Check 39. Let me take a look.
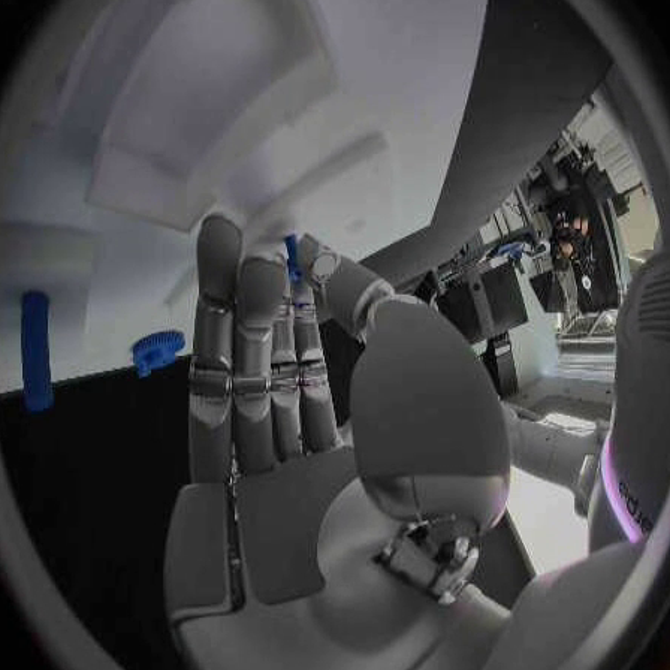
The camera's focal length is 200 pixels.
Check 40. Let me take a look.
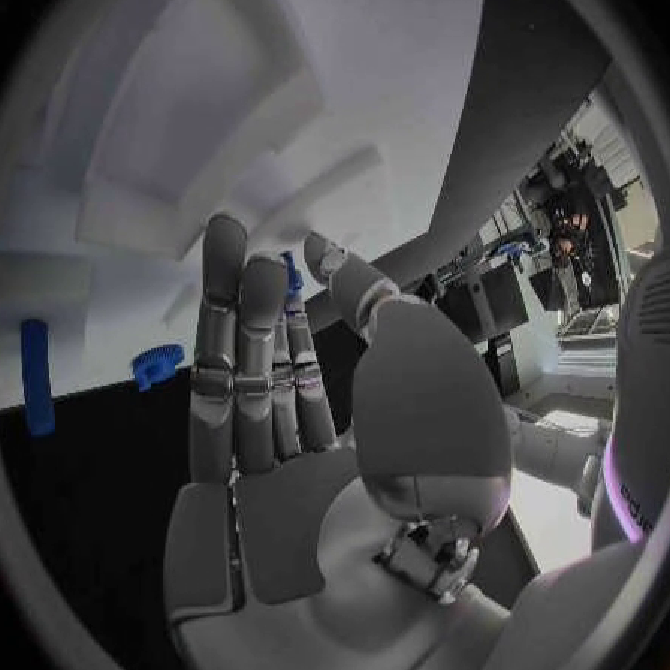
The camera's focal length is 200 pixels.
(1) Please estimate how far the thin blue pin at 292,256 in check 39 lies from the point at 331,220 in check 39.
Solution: ~0.041 meters
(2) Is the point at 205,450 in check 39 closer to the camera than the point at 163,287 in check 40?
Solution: Yes
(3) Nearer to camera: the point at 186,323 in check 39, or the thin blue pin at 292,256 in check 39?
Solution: The thin blue pin at 292,256 in check 39
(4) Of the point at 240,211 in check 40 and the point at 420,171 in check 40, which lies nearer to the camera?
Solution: The point at 240,211 in check 40
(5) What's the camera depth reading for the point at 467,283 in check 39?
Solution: ~0.976 meters
